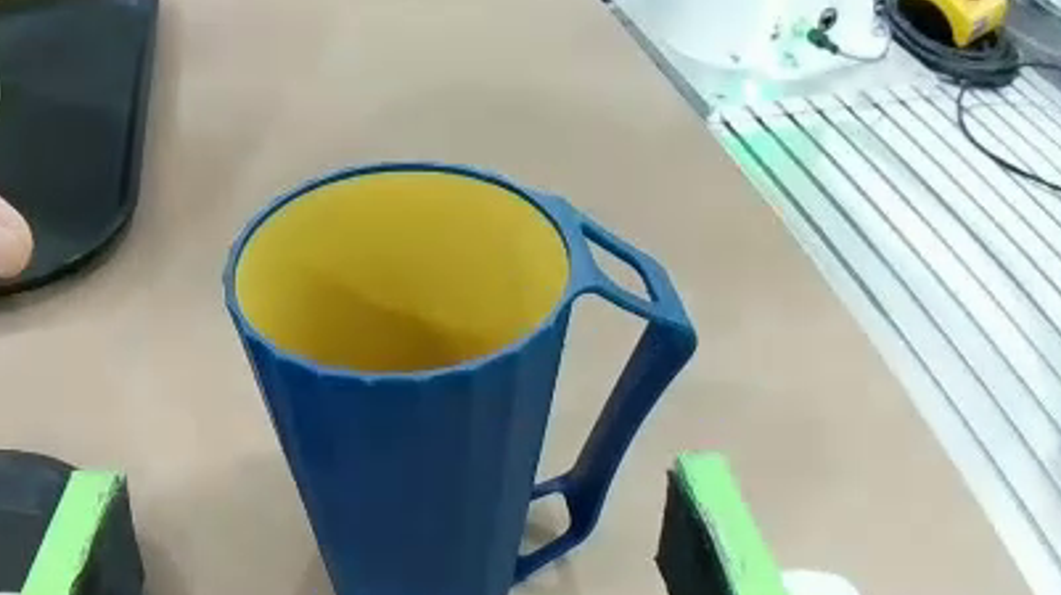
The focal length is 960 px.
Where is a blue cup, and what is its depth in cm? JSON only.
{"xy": [398, 297], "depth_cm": 25.8}
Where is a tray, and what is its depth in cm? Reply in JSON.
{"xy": [59, 146], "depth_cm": 47.8}
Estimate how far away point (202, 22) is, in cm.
60.2
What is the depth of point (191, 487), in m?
0.303
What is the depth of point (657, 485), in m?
0.294
